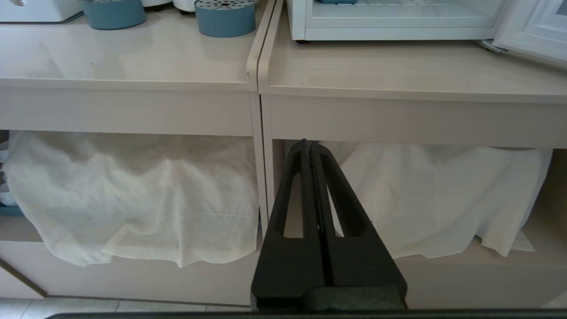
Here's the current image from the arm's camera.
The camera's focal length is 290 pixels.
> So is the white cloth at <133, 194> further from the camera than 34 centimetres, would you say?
yes
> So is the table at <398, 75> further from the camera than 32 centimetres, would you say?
yes
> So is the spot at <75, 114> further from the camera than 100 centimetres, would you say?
no
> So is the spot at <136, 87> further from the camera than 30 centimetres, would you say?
yes
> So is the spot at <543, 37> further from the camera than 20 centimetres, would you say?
yes
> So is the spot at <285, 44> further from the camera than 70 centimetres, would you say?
no
